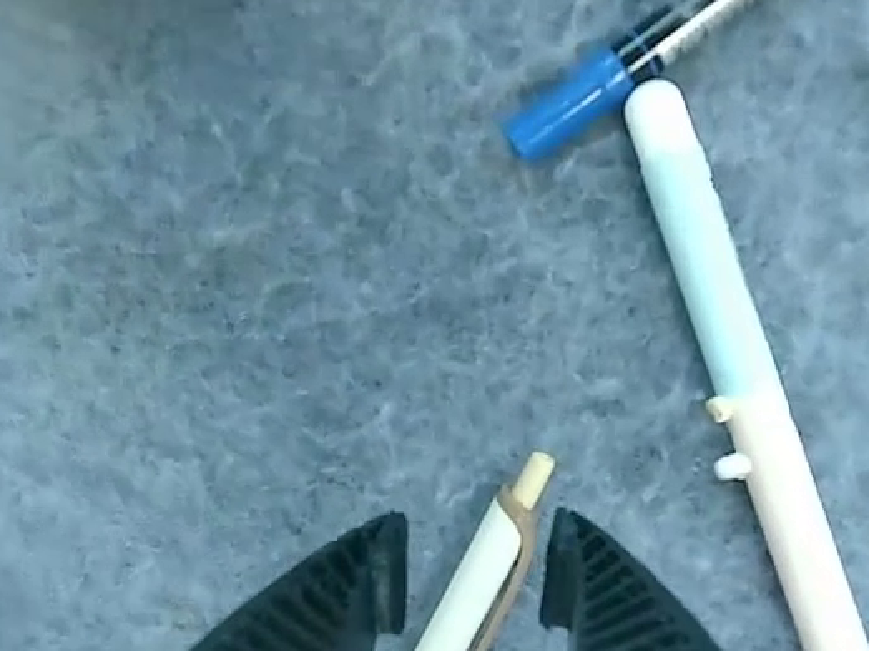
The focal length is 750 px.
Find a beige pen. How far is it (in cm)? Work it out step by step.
Position in the image: (469, 621)
Edge pixels: (432, 616), (489, 646)
Size in the image = √((489 - 432)² + (646 - 616)²) = 64 px
Actual size ≈ 1.5 cm
Distance from the camera = focal length · actual size / size in the image = 750 · 1.5 / 64 = 17.6 cm
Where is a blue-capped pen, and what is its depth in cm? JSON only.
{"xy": [572, 105], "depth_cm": 14.7}
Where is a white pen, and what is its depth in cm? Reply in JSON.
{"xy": [743, 396], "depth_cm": 14.7}
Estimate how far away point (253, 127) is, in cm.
16.9
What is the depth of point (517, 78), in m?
0.155
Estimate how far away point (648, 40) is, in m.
0.142
